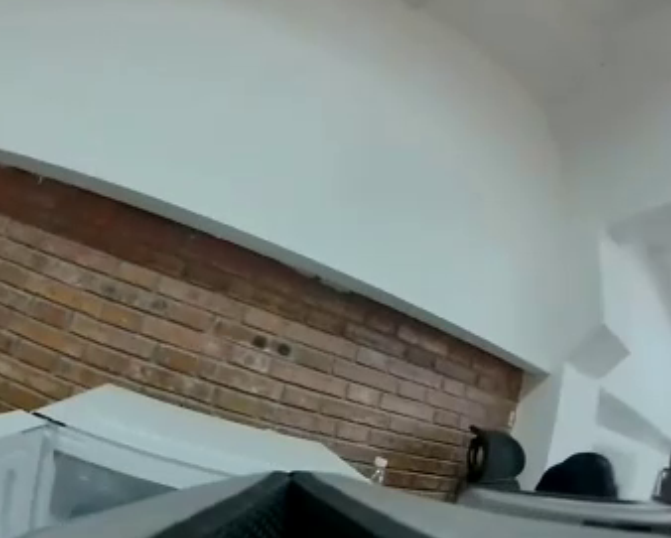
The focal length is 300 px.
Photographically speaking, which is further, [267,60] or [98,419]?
[267,60]

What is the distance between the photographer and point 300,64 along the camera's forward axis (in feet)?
3.06

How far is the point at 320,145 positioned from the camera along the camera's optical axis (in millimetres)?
866

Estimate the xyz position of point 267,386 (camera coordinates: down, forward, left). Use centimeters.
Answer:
(31.2, 74.4, 18.1)

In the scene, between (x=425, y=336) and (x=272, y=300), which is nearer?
(x=272, y=300)

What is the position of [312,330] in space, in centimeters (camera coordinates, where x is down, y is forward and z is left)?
(17.5, 84.1, 6.4)

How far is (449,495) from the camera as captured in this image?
2.961 ft

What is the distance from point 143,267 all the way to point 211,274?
181mm

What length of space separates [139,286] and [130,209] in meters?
0.22

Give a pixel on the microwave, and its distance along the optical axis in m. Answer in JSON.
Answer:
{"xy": [126, 423], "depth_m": 0.261}

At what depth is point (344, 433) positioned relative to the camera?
79.8 centimetres

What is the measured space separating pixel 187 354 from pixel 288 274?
0.36 meters

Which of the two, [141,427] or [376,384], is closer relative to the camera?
[141,427]

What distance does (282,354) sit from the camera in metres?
0.79

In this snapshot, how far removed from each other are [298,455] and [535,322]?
3.721 feet

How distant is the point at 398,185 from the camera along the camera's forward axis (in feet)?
3.12

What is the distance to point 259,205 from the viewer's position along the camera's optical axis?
73.6 cm

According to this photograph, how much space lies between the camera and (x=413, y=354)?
3.180ft
